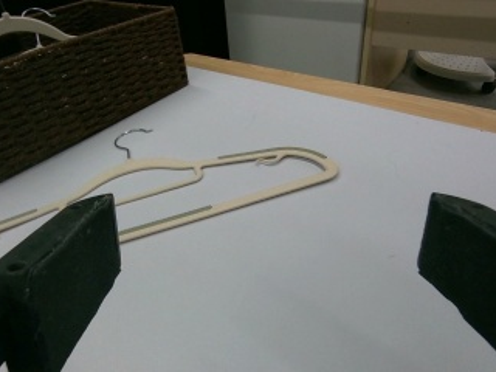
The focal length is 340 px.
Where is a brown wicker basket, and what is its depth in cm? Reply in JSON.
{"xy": [2, 115], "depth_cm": 38.0}
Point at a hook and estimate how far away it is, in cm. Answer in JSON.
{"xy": [146, 130], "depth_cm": 46.2}
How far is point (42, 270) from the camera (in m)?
0.06
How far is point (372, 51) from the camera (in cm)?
144.3
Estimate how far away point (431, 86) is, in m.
1.71
